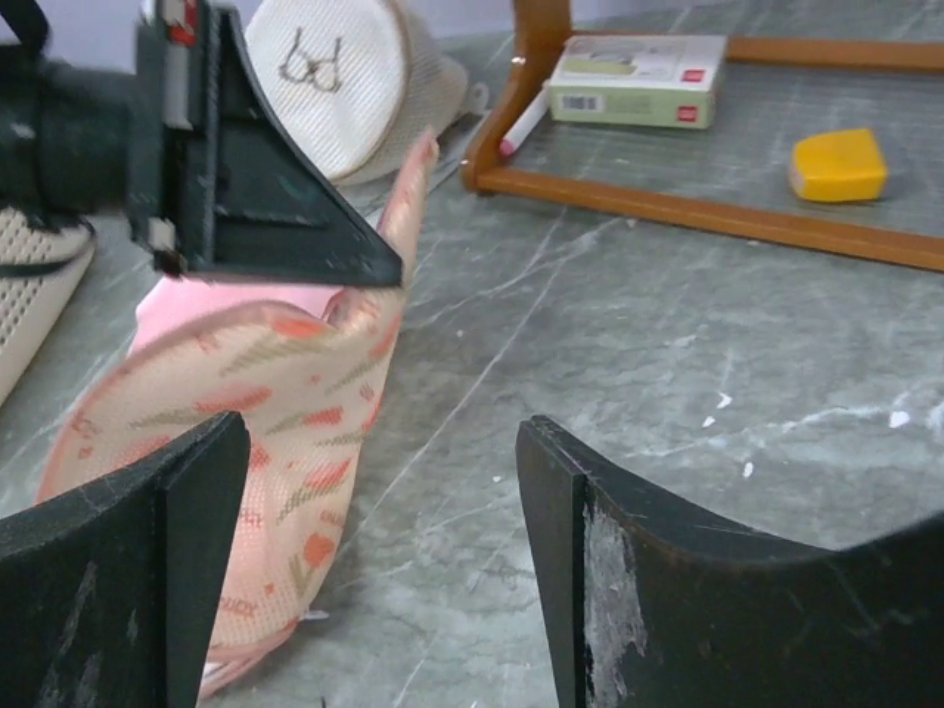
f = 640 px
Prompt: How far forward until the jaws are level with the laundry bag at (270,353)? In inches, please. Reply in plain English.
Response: In the gripper's forward direction, the gap from the tips to the laundry bag at (270,353) measures 3.1 in.

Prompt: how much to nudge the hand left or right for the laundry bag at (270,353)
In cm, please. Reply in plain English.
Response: The sideways correction needed to align the end effector with the laundry bag at (270,353) is 4.7 cm left.

